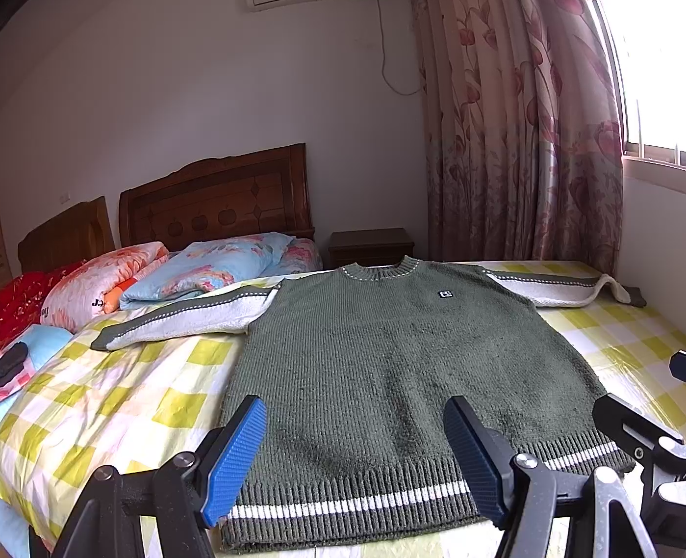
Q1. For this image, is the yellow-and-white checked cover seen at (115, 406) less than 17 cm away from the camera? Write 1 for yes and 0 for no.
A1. 0

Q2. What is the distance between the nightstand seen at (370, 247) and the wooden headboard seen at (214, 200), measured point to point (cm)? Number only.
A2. 106.6

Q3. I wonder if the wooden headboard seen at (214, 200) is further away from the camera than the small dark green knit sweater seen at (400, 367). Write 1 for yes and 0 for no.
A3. 1

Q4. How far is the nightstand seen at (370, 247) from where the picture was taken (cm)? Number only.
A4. 164.8

